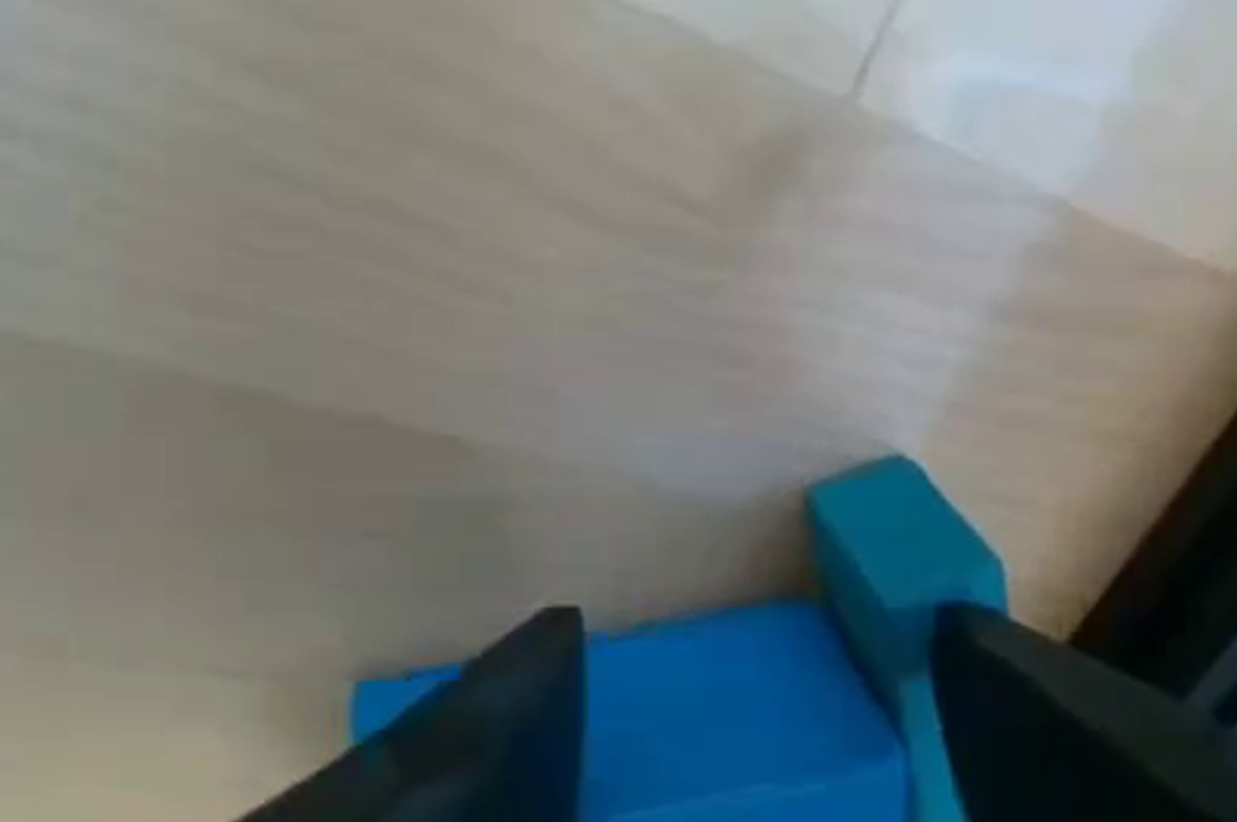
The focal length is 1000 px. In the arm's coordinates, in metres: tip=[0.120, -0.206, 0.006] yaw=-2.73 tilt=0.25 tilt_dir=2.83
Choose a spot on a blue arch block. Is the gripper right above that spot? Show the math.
Blue arch block: at (704, 749)
Spot straight below the gripper: (705, 555)
Error right in the image ≈ -0.004 m
Error up in the image ≈ -0.010 m
Image right, in the arm's axes = (cos(yaw), sin(yaw)) = (cos(-2.73), sin(-2.73)) = (-0.916, -0.400)
Image up, in the arm's axes = (-sin(yaw), cos(yaw)) = (0.400, -0.916)
Move = error right · image right + error up · image up = -0.004 · (-0.916, -0.400) + (-0.010) · (0.400, -0.916) = (0.000, 0.011) m
Target = tip + move = (0.120, -0.206) + (0.000, 0.011) = (0.120, -0.195) m
Length of the move = √(0.000² + 0.011²) = 0.011 m
Lined up (within 0.02 m)? 0.011 < 0.02, so yes
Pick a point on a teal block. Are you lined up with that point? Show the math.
Teal block: at (894, 559)
Spot straight below the gripper: (705, 555)
Error right in the image ≈ 0.018 m
Error up in the image ≈ 0.009 m
Image right, in the arm's axes = (cos(yaw), sin(yaw)) = (cos(-2.73), sin(-2.73)) = (-0.916, -0.400)
Image up, in the arm's axes = (-sin(yaw), cos(yaw)) = (0.400, -0.916)
Move = error right · image right + error up · image up = 0.018 · (-0.916, -0.400) + 0.009 · (0.400, -0.916) = (-0.013, -0.015) m
Target = tip + move = (0.120, -0.206) + (-0.013, -0.015) = (0.107, -0.221) m
Length of the move = √((-0.013)² + (-0.015)²) = 0.01985 m
Lined up (within 0.02 m)? 0.01985 < 0.02, so yes
